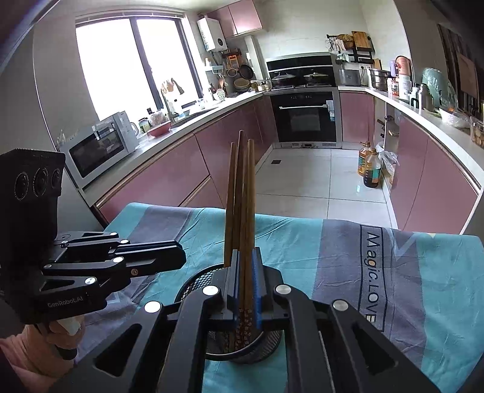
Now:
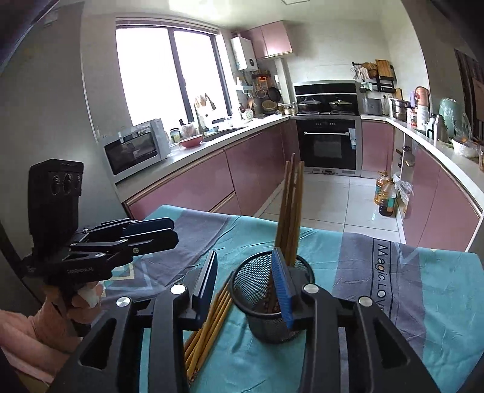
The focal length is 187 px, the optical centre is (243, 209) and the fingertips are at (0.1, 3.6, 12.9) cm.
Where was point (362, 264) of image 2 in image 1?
[349, 260]
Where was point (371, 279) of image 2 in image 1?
[360, 279]
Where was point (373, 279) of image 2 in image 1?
[362, 279]
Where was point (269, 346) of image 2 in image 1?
[239, 367]
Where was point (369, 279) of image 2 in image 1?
[357, 279]
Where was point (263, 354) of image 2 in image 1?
[233, 375]
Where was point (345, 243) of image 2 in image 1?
[326, 234]
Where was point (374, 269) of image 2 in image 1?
[363, 265]
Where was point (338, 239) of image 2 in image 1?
[317, 229]
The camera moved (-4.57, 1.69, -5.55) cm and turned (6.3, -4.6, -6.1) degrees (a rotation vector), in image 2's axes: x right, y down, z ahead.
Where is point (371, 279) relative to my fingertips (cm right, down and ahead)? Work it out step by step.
Same point in image 1: (360, 279)
Lens distortion: large, but it has little effect on this depth
Without the rotation = (360, 279) rotated by (-6.3, 4.6, 6.1) degrees = (379, 323)
Disparity in y = 323 - 279 = 44 px
Pixels from centre = 323 - 209 = 114 px
Depth = (focal length × move down - pixels from centre × move ahead) / disparity = (187 × 1.69 - 114 × (-5.55)) / 44 = (316.03 - (-632.7)) / 44 = 948.73 / 44 = 21.6 cm
Right of the camera ≈ 19.1 cm
Down from the camera ≈ 10.5 cm
From the fingertips = (right, down, depth) - fingertips = (19.1, 10.5, 21.6) - (0.1, 3.6, 12.9) = (19.0, 6.9, 8.7) cm
Between the fingers? no
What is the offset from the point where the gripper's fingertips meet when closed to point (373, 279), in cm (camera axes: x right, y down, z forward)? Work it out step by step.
Same point in image 1: (362, 279)
Lens distortion: large, but it has little effect on this depth
Without the rotation = (362, 279) rotated by (-6.3, 4.6, 6.1) degrees = (381, 323)
Disparity in y = 323 - 279 = 44 px
Pixels from centre = 323 - 209 = 114 px
Depth = (focal length × move down - pixels from centre × move ahead) / disparity = (187 × 1.69 - 114 × (-5.55)) / 44 = (316.03 - (-632.7)) / 44 = 948.73 / 44 = 21.6 cm
Right of the camera ≈ 19.6 cm
Down from the camera ≈ 10.6 cm
From the fingertips = (right, down, depth) - fingertips = (19.6, 10.6, 21.6) - (0.1, 3.6, 12.9) = (19.5, 7.0, 8.7) cm
Between the fingers? no
